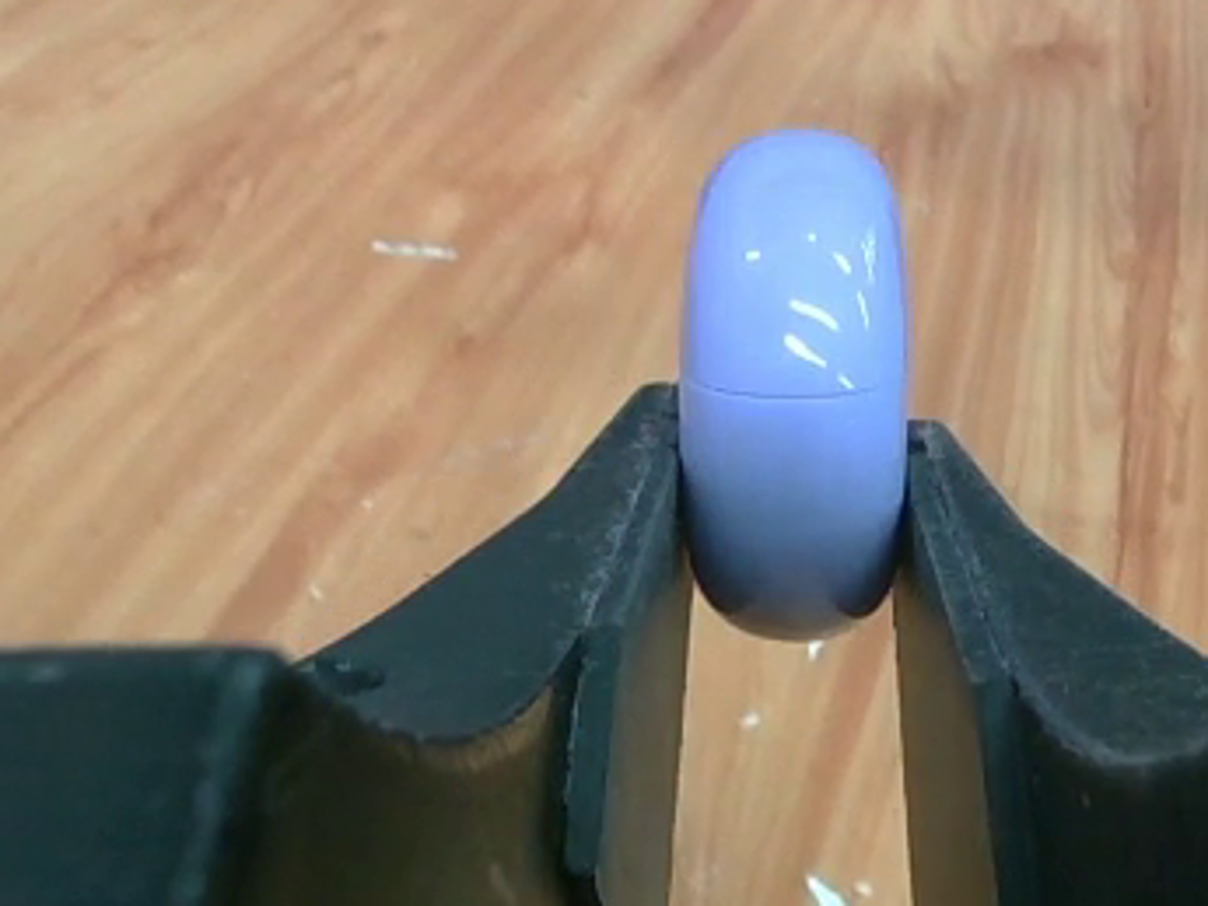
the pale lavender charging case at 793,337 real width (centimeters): 2
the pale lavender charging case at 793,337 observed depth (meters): 0.11
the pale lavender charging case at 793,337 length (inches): 2
